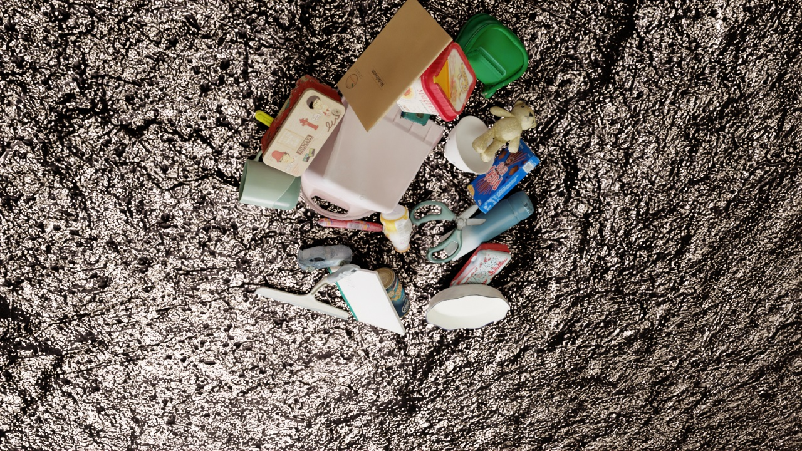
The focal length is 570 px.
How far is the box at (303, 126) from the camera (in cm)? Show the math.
Opposite edges: (328, 85), (274, 168)
Actual size parallel to the image plane ≈ 18.0 cm
Apparent size = √((328 - 274)² + (168 - 85)²) = 99 px
Distance from the camera = focal length × actual size / apparent size = 570 × 18.0 / 99 = 103.6 cm
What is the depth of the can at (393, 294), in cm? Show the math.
Opposite edges: (382, 267), (406, 314)
Actual size parallel to the image plane ≈ 12.5 cm
Apparent size = √((406 - 382)² + (314 - 267)²) = 53 px
Distance from the camera = focal length × actual size / apparent size = 570 × 12.5 / 53 = 134.4 cm
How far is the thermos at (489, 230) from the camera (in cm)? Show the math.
Opposite edges: (443, 254), (531, 201)
Actual size parallel to the image plane ≈ 23.3 cm
Apparent size = √((531 - 443)² + (254 - 201)²) = 103 px
Distance from the camera = focal length × actual size / apparent size = 570 × 23.3 / 103 = 128.9 cm
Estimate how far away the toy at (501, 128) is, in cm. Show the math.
Opposite edges: (523, 101), (481, 160)
Actual size parallel to the image plane ≈ 14.3 cm
Apparent size = √((523 - 481)² + (160 - 101)²) = 72 px
Distance from the camera = focal length × actual size / apparent size = 570 × 14.3 / 72 = 113.2 cm
